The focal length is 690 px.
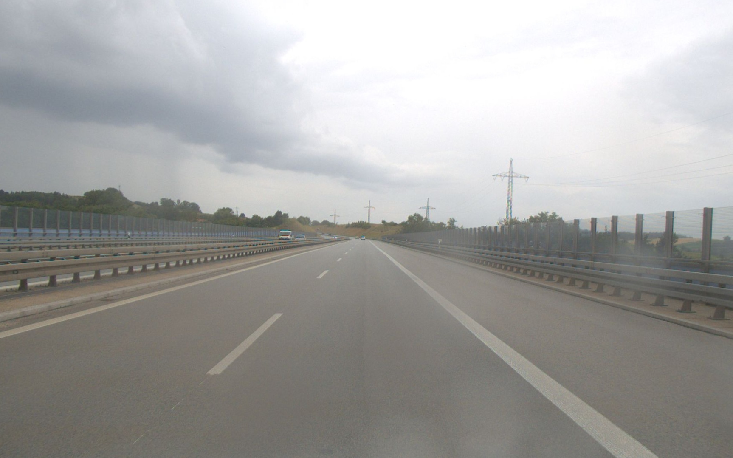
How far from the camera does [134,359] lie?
836cm

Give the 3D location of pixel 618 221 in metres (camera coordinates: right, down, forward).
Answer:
(8.07, -0.23, 21.78)

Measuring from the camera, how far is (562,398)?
21.3 feet

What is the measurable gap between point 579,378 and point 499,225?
114 ft

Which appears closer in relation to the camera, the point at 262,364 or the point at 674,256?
the point at 262,364

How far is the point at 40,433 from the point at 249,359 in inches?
134

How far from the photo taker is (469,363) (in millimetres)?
8131

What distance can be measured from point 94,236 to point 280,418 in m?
54.8

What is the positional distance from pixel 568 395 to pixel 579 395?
0.41 ft

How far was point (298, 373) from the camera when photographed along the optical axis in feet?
24.9

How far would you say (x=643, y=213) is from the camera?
1978 cm

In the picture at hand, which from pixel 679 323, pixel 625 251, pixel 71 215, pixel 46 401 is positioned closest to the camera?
pixel 46 401

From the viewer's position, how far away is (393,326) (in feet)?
38.1

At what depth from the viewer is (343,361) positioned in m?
8.30

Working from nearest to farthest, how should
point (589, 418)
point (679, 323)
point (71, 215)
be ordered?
1. point (589, 418)
2. point (679, 323)
3. point (71, 215)

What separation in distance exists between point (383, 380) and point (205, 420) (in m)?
2.22

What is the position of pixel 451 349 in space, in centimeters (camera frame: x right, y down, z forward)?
(115, 155, 922)

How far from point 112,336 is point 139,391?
12.6ft

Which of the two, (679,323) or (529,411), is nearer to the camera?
(529,411)

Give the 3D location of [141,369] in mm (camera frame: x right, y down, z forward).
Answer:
(-2526, 1507, 7746)

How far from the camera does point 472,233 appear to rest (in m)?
51.9

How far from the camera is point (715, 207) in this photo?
622 inches

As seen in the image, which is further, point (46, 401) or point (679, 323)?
point (679, 323)
